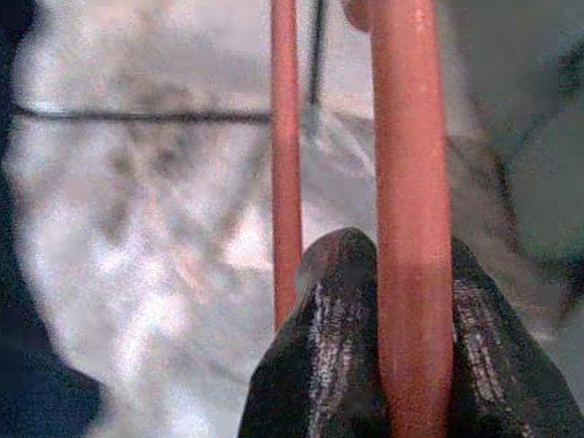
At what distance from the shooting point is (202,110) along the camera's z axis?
897mm

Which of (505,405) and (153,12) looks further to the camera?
(153,12)

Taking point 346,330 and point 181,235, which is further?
point 181,235

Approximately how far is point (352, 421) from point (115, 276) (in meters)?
0.739

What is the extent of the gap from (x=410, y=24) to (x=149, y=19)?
0.997m

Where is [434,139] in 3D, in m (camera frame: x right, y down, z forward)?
(0.018, -0.010, 0.066)

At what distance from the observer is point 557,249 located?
28.89 inches

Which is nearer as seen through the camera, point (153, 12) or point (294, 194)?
point (294, 194)

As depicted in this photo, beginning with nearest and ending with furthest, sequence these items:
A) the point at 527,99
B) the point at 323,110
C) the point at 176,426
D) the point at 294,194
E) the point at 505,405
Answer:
the point at 505,405 → the point at 294,194 → the point at 176,426 → the point at 527,99 → the point at 323,110

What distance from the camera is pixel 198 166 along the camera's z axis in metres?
0.846

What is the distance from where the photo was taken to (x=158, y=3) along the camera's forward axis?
994 millimetres

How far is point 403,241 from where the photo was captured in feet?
0.205

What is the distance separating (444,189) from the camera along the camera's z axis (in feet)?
0.215

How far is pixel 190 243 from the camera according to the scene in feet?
2.560

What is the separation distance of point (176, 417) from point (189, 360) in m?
0.070

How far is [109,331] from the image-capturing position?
714 millimetres

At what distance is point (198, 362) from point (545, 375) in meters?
0.676

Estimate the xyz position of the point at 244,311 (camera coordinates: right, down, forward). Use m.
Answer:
(-0.063, 0.125, 0.736)

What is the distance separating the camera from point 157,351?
0.704 m

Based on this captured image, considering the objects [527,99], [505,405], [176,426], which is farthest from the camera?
[527,99]

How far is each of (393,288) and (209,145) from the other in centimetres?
82.1

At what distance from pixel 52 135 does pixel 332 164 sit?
0.422m

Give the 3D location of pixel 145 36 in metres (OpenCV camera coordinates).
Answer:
(-0.247, -0.309, 0.959)
